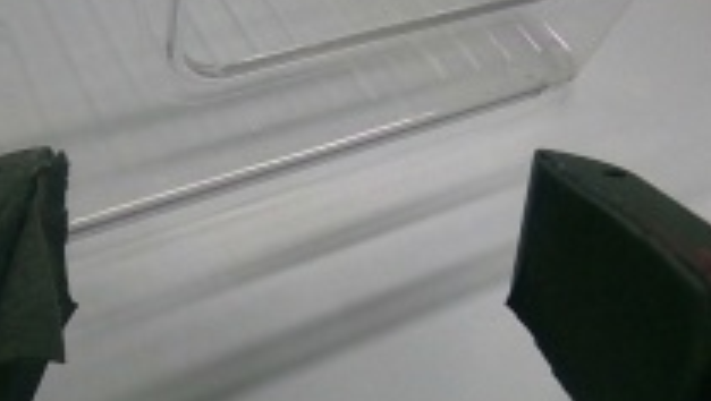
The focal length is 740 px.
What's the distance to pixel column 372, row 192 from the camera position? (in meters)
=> 0.170 metres.
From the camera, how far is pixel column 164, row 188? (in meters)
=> 0.155 metres.
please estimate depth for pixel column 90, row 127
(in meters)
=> 0.158 metres.
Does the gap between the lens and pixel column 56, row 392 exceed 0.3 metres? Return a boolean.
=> False
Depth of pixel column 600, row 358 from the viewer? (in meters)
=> 0.095 metres.
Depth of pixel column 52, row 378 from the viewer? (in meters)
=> 0.126 metres.
